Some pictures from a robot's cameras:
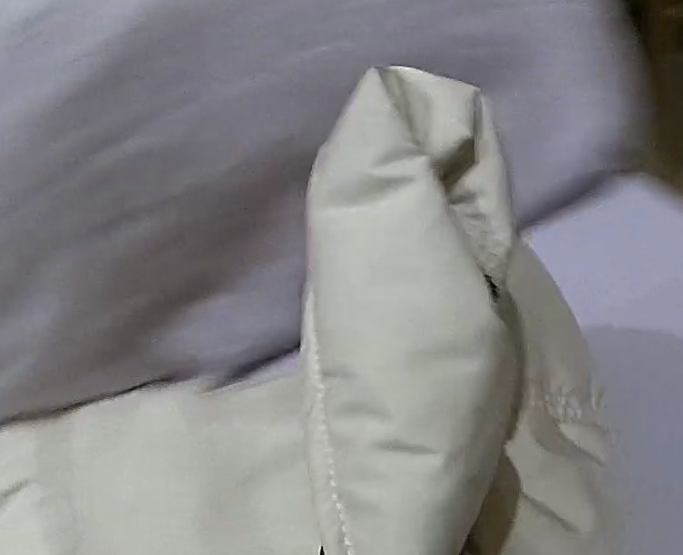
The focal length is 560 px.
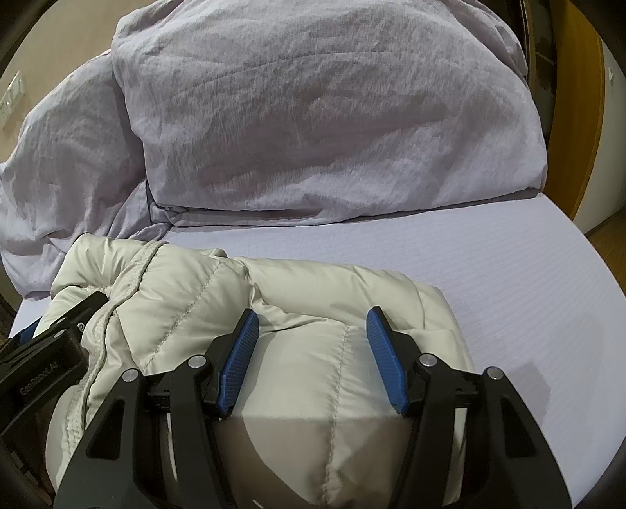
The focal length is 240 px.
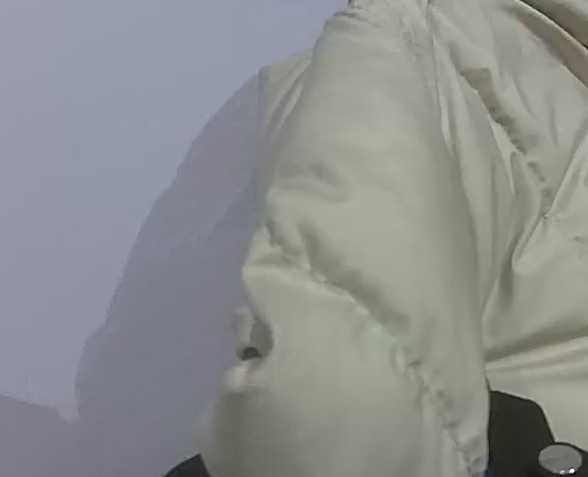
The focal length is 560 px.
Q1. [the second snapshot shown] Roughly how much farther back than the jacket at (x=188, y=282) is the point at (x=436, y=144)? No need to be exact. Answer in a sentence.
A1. The point at (x=436, y=144) sits deeper in the scene than the jacket at (x=188, y=282), by 83 mm.

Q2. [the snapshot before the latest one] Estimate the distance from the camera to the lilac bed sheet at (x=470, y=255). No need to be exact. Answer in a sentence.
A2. The picture puts the lilac bed sheet at (x=470, y=255) at a depth of 188 mm.

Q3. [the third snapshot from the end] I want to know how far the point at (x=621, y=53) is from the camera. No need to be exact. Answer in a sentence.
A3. The camera's distance to the point at (x=621, y=53) comes out to 352 mm.

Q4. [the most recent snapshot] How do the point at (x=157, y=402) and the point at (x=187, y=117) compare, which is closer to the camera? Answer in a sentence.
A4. Comparing the point at (x=157, y=402) and the point at (x=187, y=117), the smaller distance from the camera belongs to the point at (x=157, y=402).

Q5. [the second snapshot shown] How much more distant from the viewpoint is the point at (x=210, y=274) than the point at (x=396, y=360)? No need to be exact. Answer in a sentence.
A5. The front-to-back separation from the point at (x=396, y=360) back to the point at (x=210, y=274) is 48 mm.

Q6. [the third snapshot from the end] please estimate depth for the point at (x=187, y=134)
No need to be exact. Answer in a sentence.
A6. The depth of the point at (x=187, y=134) is 347 mm.

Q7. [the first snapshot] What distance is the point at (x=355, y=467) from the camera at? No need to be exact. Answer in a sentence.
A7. Measured from the camera, the point at (x=355, y=467) is 93 mm away.

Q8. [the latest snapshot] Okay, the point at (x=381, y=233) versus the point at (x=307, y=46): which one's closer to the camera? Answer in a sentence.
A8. Comparing the point at (x=381, y=233) and the point at (x=307, y=46), the smaller distance from the camera belongs to the point at (x=381, y=233).

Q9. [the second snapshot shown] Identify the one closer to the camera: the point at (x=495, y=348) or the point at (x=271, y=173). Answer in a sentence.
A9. Comparing the point at (x=495, y=348) and the point at (x=271, y=173), the smaller distance from the camera belongs to the point at (x=495, y=348).

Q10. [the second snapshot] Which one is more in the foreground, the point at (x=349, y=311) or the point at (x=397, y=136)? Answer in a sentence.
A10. Depth-wise, of the point at (x=349, y=311) and the point at (x=397, y=136), the nearer is the point at (x=349, y=311).

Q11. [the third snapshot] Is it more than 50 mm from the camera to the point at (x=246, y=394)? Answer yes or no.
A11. yes

